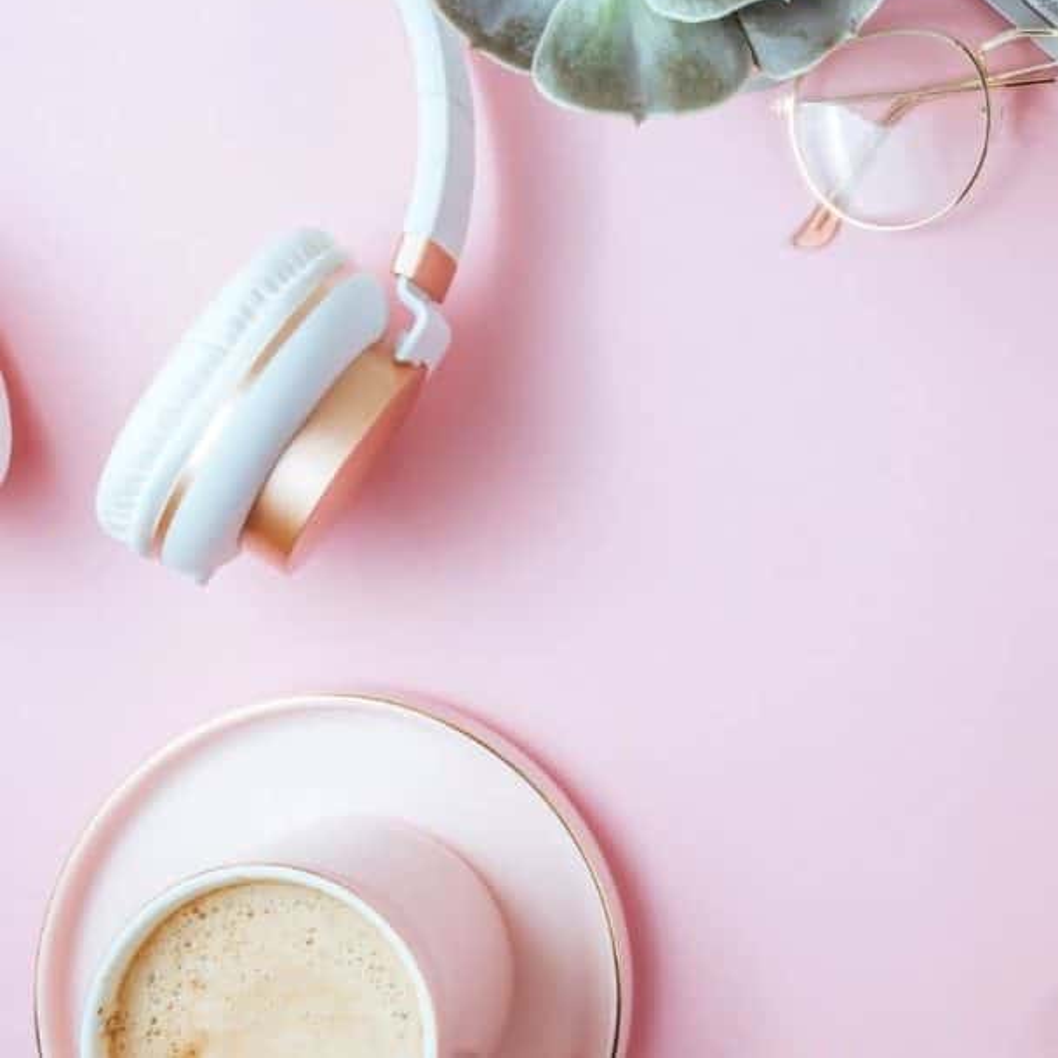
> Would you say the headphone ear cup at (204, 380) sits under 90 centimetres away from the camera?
yep
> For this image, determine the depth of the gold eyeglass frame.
67.9 centimetres
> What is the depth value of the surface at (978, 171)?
68.8 centimetres
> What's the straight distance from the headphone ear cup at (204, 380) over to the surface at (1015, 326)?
19.8 centimetres
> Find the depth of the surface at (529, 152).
68.7 centimetres
